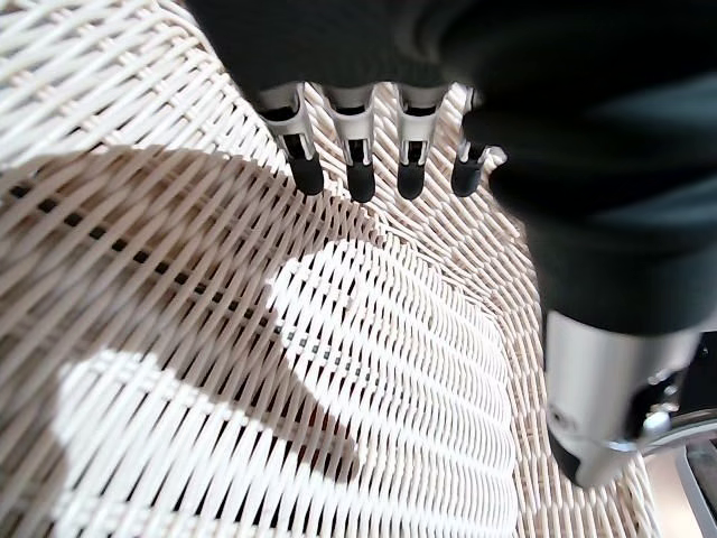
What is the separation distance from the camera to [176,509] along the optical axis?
8.3cm

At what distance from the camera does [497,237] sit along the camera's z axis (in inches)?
8.10

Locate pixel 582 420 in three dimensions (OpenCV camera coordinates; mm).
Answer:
(45, 28, 74)

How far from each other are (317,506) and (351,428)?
27 mm

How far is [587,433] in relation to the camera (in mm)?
75

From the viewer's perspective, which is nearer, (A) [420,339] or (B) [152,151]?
(B) [152,151]

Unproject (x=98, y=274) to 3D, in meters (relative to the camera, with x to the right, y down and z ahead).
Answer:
(-0.066, -0.003, 0.087)

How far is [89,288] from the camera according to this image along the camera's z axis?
8.5cm

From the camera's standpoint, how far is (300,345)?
123 millimetres

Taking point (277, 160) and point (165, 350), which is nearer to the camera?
point (165, 350)

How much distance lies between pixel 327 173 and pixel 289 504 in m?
0.14

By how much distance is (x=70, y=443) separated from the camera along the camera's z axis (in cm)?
7.4

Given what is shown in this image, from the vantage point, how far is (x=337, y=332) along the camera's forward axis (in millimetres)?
138

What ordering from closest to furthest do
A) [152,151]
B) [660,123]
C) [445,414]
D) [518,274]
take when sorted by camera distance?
[660,123] < [152,151] < [445,414] < [518,274]

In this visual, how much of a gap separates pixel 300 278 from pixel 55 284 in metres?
0.07

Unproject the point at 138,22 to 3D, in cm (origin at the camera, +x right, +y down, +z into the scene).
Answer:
(-7.5, -8.8, 11.6)

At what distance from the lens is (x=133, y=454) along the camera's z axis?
0.08m

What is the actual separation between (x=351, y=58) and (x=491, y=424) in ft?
0.62

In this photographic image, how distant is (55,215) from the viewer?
8.4 cm

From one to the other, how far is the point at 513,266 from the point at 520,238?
23 mm

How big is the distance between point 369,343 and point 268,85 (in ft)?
0.33

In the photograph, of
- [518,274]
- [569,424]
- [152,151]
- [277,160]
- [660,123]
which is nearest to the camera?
[660,123]

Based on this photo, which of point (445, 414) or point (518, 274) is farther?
point (518, 274)
